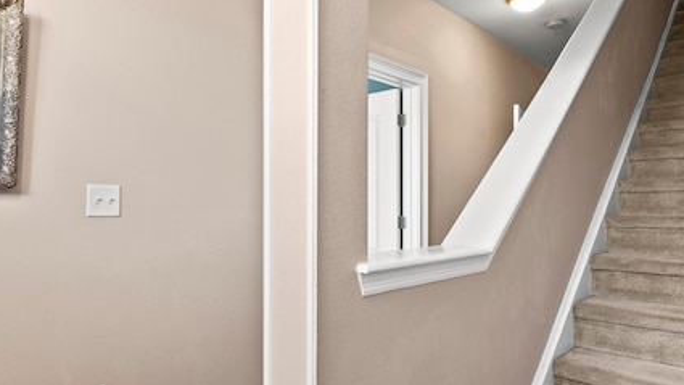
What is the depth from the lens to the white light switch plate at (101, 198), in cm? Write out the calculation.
Edge pixels: (85, 200), (121, 200)
Actual size across the line of sight: about 12.7 cm
Size in pixels = 121 - 85 = 36 px
Focal length: about 500 px
Depth = focal length * actual size / size in pixels = 500 * 12.7 / 36 = 176.4 cm
